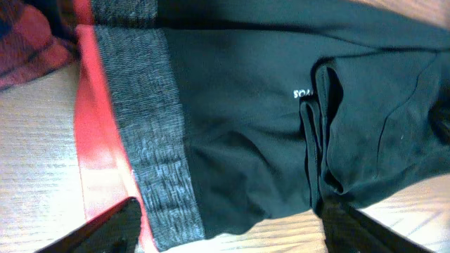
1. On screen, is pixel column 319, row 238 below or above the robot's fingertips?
below
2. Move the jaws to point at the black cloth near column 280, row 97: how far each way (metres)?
0.051 to the right, then 0.002 up
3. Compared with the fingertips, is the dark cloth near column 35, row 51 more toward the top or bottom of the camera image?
top
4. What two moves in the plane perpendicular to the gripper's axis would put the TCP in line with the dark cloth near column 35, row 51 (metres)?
0.082 to the left, then 0.058 up
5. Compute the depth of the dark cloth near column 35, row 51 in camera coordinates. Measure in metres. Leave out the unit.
0.098
